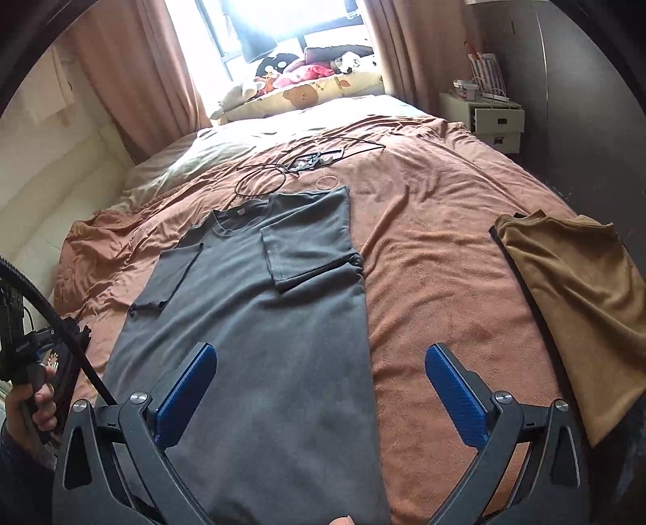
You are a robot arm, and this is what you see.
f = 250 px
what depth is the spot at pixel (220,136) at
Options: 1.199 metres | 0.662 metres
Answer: 1.199 metres
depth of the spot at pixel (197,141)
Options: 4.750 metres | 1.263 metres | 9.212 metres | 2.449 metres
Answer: 1.263 metres
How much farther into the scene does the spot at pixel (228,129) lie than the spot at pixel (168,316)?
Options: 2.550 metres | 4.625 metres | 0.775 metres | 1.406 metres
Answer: 0.775 metres
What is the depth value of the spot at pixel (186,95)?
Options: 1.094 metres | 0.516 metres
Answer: 1.094 metres
